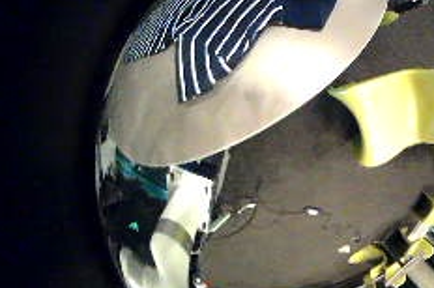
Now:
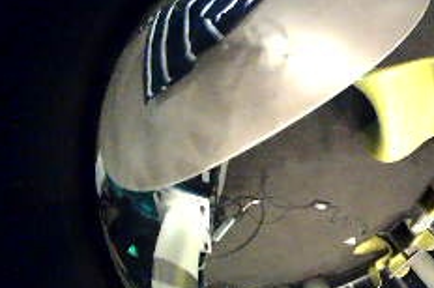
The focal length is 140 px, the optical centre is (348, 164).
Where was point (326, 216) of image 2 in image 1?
[319, 222]
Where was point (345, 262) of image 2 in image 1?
[340, 271]
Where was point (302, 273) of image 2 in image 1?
[297, 281]
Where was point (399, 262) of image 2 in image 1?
[395, 270]
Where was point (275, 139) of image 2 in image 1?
[269, 144]
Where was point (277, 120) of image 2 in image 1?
[264, 122]
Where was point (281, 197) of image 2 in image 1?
[275, 202]
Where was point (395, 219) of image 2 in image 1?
[389, 228]
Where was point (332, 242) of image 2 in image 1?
[326, 249]
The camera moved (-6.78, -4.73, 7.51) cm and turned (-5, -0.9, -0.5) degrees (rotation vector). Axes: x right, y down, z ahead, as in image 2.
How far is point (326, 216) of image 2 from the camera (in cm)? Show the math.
Match in image 1: (319, 222)
Lens distortion: small
Without the rotation = (319, 222) rotated by (5, 0.9, 0.5) degrees = (322, 208)
Disparity in y = 208 - 216 = -8 px, too small to triangulate
Estimated depth ≈ 143.4 cm
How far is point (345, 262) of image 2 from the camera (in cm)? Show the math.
Match in image 1: (340, 271)
Lens distortion: too large to triangulate
Estimated depth ≈ 238.0 cm
